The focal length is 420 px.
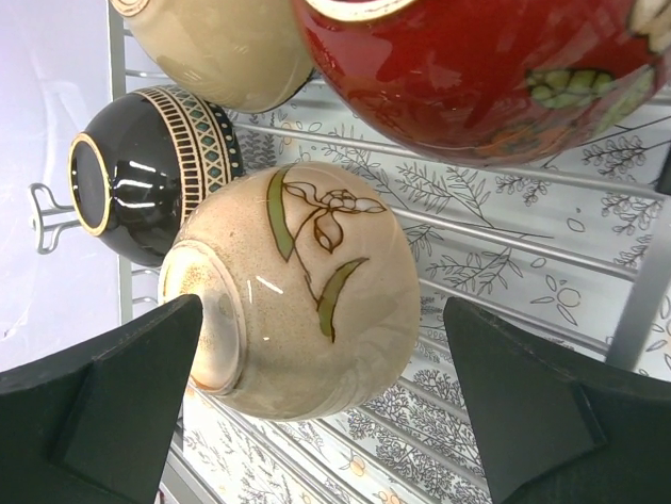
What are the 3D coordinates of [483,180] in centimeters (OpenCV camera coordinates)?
(6.5, -3.1, 18.4)

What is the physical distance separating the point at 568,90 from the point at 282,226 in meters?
0.088

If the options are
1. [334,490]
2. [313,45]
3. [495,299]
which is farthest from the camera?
[334,490]

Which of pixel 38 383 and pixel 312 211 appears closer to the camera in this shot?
pixel 38 383

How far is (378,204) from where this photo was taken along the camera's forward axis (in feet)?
0.520

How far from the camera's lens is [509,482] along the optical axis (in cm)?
9.9

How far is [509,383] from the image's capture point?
10.0cm

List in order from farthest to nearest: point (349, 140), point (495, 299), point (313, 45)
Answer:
point (349, 140) > point (495, 299) > point (313, 45)

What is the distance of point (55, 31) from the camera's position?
0.959 feet

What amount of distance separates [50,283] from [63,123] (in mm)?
130

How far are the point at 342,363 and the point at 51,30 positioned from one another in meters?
0.319

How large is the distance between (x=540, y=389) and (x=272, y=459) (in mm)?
292

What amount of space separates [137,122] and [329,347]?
0.489 feet

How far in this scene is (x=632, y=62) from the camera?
0.292ft

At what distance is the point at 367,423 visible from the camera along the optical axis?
25.3 centimetres

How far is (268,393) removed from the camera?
14.2 centimetres

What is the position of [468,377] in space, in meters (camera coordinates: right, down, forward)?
(0.041, 0.038, 0.128)

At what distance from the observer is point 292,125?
0.832 feet

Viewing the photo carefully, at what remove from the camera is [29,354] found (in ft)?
1.117

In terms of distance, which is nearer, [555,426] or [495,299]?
[555,426]

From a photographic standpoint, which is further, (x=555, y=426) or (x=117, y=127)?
(x=117, y=127)

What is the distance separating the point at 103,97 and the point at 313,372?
0.305 m

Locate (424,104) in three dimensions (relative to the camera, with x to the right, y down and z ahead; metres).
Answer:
(0.021, -0.035, 0.100)
